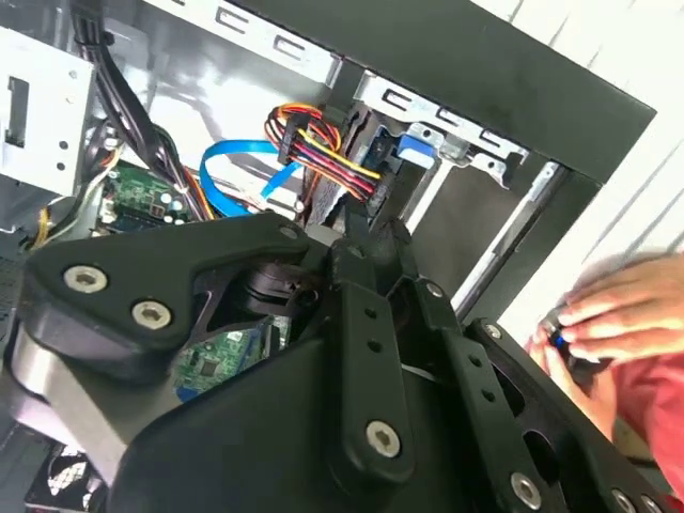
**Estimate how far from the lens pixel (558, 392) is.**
Pixel (558, 392) sits 10.2 centimeters from the camera.

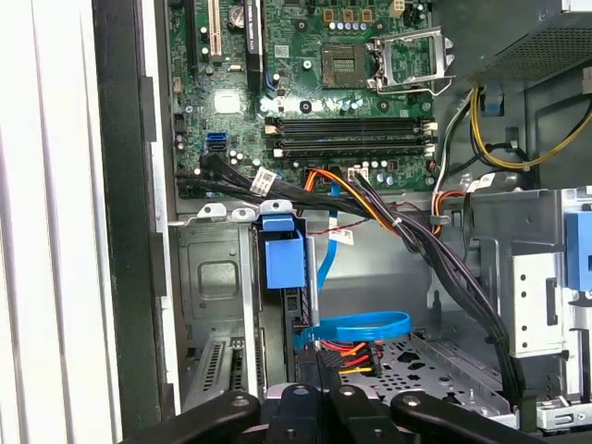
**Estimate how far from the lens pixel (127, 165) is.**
Pixel (127, 165) sits 17.3 centimeters from the camera.

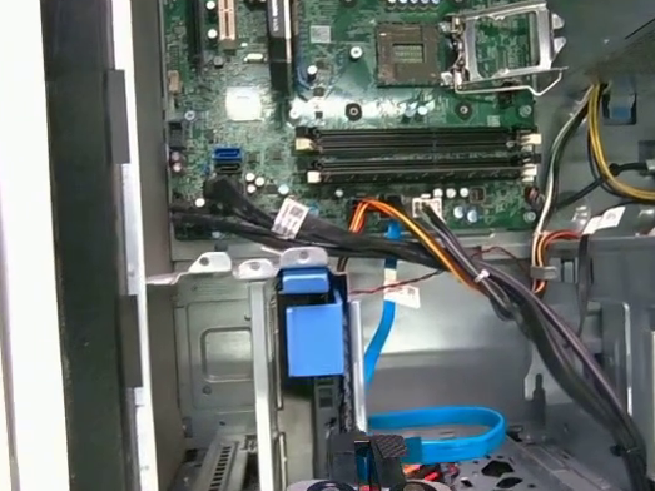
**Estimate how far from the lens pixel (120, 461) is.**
Pixel (120, 461) sits 16.2 centimeters from the camera.

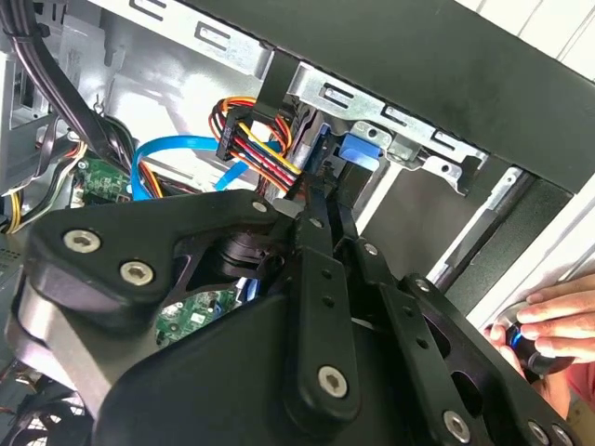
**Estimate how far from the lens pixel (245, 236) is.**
Pixel (245, 236) sits 10.6 centimeters from the camera.

